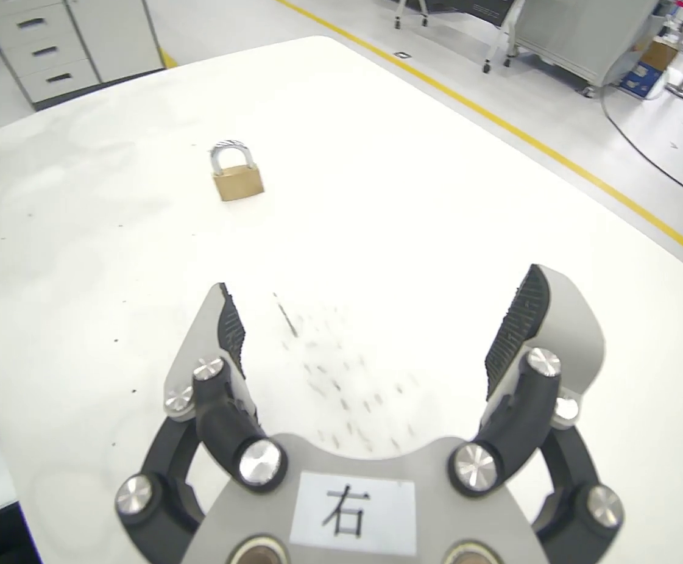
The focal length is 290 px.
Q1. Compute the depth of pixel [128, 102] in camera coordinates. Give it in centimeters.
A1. roughly 39.6 cm

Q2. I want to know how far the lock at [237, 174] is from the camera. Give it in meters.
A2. roughly 0.291 m

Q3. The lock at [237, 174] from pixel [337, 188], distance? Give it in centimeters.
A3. roughly 10.6 cm

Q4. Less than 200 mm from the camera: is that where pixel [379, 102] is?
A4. no

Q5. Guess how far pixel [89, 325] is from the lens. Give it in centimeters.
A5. roughly 23.6 cm

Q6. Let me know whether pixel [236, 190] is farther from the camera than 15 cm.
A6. yes

